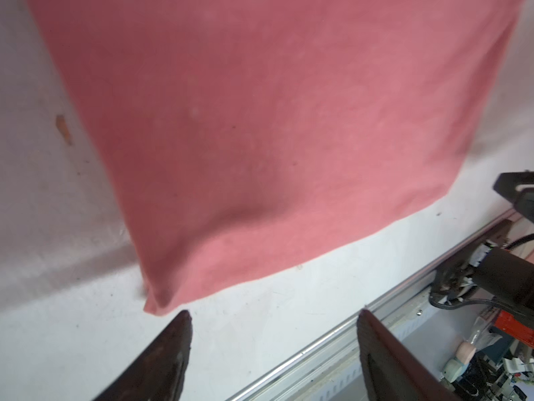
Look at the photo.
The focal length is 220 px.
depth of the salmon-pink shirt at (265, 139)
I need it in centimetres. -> around 9.9 cm
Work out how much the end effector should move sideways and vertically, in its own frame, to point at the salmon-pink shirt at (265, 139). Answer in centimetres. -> left by 0.3 cm; up by 6.5 cm
